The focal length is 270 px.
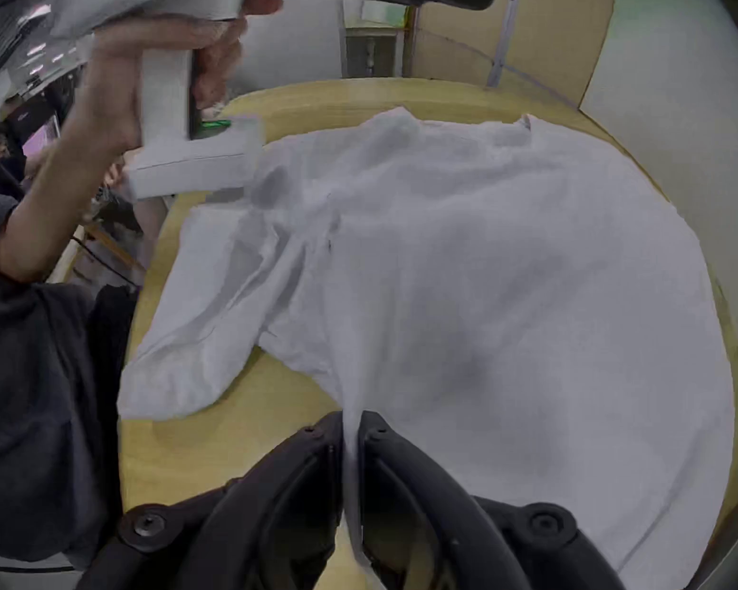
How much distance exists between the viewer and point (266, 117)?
30.1 cm

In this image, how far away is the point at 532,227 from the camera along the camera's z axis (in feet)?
0.630

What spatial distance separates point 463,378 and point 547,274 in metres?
0.108

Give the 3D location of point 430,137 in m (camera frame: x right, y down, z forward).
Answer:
(0.059, -0.145, 0.220)

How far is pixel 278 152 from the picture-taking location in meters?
0.198

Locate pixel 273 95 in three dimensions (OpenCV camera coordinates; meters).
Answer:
(-0.153, -0.336, 0.352)

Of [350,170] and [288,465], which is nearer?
[288,465]

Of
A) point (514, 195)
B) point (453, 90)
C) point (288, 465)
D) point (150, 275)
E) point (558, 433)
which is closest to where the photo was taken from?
point (288, 465)

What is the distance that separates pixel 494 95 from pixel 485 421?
0.531 meters

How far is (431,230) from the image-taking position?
0.604 ft

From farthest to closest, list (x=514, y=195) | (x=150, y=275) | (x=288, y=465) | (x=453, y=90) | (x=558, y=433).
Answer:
(x=453, y=90) > (x=514, y=195) > (x=150, y=275) > (x=558, y=433) > (x=288, y=465)

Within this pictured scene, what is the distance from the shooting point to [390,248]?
179 millimetres

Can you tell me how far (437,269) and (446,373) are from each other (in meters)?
0.068

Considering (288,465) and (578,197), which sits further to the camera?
(578,197)

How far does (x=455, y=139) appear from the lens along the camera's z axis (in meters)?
0.220

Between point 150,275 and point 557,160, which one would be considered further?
point 557,160

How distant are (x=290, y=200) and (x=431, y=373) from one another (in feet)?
0.523

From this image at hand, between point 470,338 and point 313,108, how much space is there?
0.346m

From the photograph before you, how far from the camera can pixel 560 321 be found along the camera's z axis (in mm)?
172

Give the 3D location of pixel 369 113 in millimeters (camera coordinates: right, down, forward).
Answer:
(4, -231, 295)

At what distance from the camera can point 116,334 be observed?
0.227 metres

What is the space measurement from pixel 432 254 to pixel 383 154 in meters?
0.105

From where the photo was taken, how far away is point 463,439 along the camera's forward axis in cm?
13.9
